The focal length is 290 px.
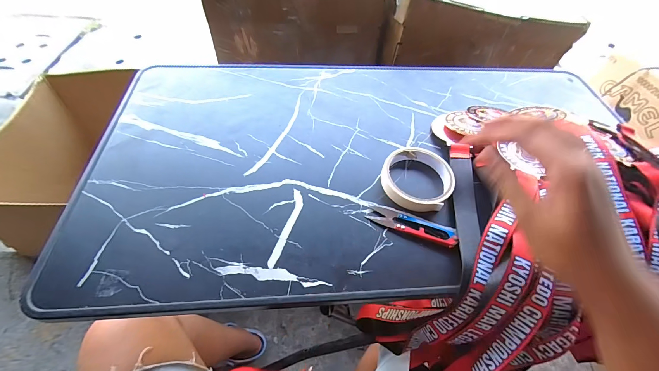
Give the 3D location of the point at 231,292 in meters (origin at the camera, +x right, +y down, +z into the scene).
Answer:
(-0.095, 0.104, 0.277)

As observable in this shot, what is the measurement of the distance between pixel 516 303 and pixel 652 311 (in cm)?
10.2

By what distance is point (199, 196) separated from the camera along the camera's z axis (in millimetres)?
336

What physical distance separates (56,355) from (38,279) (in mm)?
573

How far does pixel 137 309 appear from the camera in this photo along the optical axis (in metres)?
0.26

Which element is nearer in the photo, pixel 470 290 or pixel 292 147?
pixel 470 290

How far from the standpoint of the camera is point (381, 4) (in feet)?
2.05

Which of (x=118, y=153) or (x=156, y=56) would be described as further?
(x=156, y=56)

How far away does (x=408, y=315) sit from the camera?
35.0 centimetres

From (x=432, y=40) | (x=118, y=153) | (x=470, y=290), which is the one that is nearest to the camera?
(x=470, y=290)

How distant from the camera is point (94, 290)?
0.890 feet

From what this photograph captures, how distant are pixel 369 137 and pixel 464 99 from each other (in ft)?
0.64

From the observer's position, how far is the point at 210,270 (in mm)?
288

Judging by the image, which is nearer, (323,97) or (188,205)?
(188,205)

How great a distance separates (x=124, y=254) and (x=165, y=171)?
10.8cm

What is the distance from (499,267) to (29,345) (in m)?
0.99

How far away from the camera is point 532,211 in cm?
20.3

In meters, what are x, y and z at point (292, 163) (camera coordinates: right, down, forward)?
(-0.049, -0.028, 0.373)

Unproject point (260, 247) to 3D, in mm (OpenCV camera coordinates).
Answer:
(-73, 66, 304)

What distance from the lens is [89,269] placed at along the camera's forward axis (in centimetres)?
27.9

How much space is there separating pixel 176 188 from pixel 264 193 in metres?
0.11

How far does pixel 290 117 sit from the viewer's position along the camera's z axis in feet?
1.40

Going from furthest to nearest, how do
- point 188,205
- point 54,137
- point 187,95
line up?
point 54,137 → point 187,95 → point 188,205
